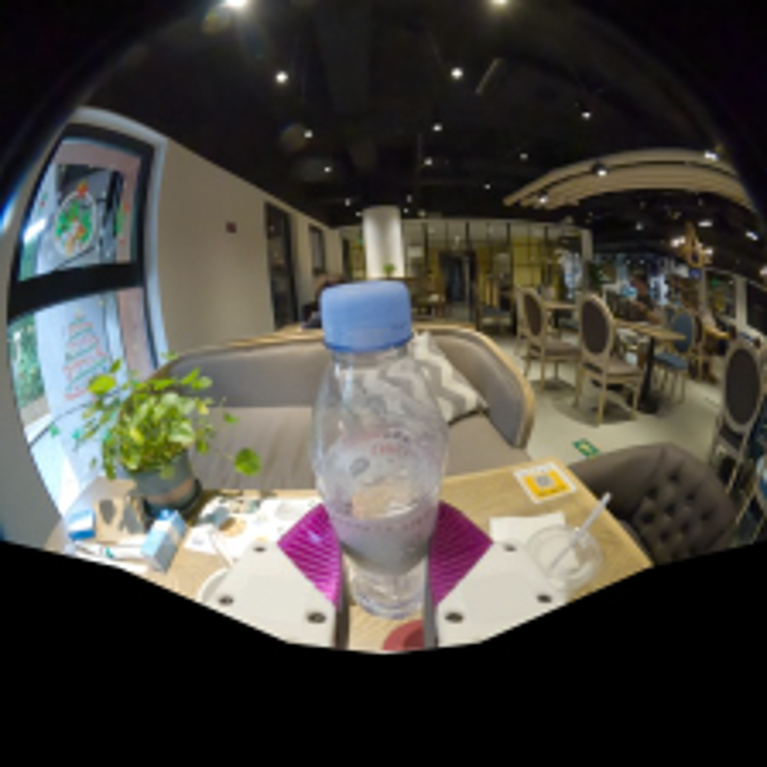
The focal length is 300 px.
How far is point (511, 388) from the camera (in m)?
1.014
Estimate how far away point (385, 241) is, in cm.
471.1
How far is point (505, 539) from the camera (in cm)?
36.3
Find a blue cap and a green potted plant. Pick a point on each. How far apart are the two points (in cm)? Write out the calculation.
Blue cap: at (361, 316), depth: about 7.4 cm
Green potted plant: at (148, 429), depth: about 35.2 cm
Difference across the image: about 37.5 cm
Depth difference = 35.2 - 7.4 = 27.8 cm
Straight-line distance = sqrt(difference across the image^2 + depth difference^2) = sqrt(37.5^2 + 27.8^2) = 46.7 cm
